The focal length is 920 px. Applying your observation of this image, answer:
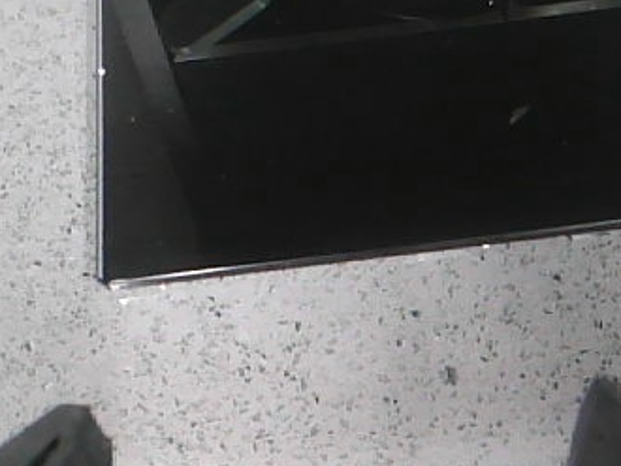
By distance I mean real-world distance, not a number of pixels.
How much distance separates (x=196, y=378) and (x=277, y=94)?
10.8 cm

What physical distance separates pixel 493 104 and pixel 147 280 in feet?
0.442

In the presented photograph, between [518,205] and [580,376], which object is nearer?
[580,376]

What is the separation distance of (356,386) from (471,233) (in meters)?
0.064

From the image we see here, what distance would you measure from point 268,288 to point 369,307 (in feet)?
0.113

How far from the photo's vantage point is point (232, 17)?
0.356 m

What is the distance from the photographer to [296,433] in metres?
0.283

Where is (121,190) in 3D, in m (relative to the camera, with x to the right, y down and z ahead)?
(-0.065, -0.014, 0.325)

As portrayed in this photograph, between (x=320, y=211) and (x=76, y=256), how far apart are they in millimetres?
84

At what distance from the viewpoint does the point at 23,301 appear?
312 millimetres

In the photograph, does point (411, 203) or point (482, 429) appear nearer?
point (482, 429)

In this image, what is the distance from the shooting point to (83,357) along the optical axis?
30.1 cm

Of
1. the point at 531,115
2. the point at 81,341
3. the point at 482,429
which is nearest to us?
the point at 482,429

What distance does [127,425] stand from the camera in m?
0.289

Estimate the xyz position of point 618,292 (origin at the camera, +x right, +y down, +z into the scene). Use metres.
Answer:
(0.099, 0.019, 0.294)

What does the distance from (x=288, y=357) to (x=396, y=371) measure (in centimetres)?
3.4

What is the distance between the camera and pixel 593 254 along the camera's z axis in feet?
0.989

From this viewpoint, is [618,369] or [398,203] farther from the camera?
[398,203]

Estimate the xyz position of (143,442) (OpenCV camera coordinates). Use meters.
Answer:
(-0.051, 0.065, 0.286)

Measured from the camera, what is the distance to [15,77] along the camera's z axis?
0.355m

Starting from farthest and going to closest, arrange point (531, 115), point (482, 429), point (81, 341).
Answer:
1. point (531, 115)
2. point (81, 341)
3. point (482, 429)

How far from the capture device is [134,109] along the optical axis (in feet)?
1.117

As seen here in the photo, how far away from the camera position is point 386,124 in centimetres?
32.7
